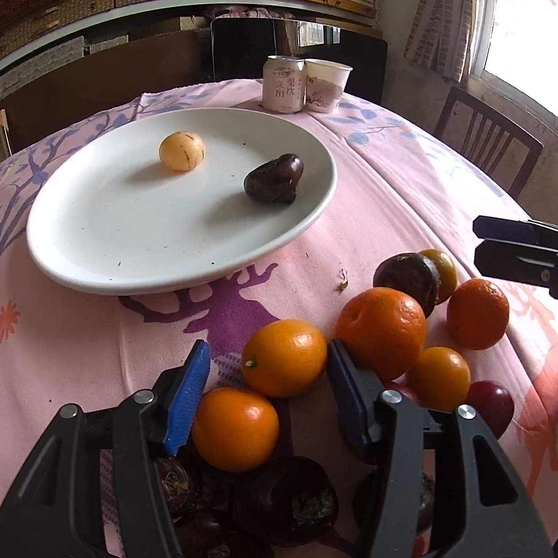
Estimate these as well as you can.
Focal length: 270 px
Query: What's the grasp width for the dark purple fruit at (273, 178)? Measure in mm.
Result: 37 millimetres
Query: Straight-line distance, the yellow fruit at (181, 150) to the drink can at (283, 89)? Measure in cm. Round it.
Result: 22 centimetres
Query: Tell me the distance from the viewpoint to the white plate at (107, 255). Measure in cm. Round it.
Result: 15 centimetres
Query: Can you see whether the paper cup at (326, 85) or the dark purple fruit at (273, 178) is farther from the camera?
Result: the paper cup
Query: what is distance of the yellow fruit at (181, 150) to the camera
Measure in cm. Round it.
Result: 20 centimetres
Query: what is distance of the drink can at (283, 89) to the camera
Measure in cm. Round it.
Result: 31 centimetres
